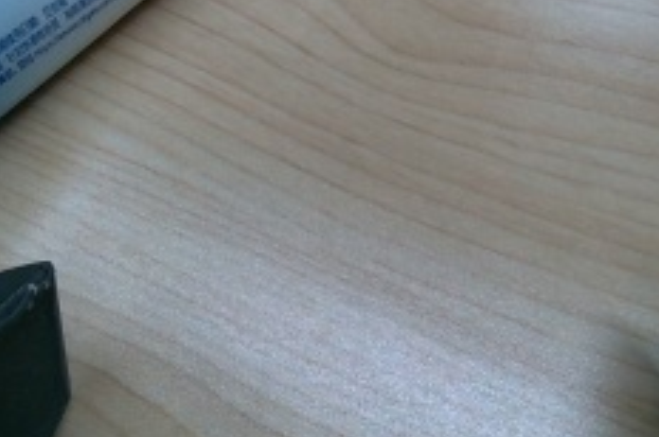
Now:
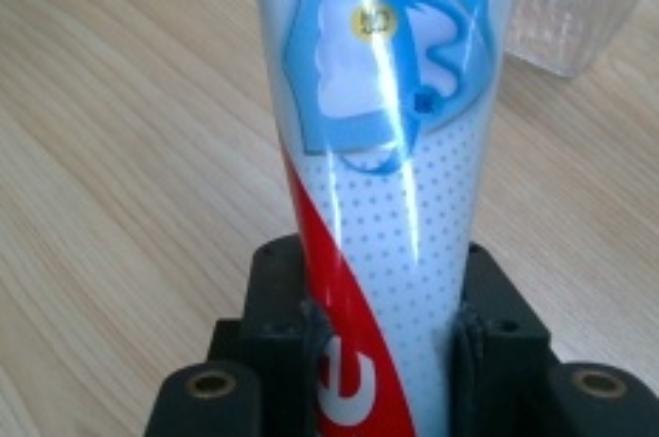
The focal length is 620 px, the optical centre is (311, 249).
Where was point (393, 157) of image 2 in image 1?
moved
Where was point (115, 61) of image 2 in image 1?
out of view
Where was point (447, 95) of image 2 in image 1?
moved
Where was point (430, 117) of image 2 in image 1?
moved
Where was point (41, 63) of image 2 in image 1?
out of view
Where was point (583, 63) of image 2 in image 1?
out of view
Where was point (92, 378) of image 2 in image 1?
out of view
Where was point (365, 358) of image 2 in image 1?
moved
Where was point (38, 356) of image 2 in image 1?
out of view
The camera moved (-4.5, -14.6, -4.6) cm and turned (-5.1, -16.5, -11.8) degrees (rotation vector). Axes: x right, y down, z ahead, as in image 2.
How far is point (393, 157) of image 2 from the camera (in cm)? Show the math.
In image 1: it moved, so can't triangulate
Depth by eye ≈ 7.7 cm
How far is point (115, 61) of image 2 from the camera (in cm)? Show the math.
In image 1: out of view, so can't triangulate
Depth by eye ≈ 27.9 cm
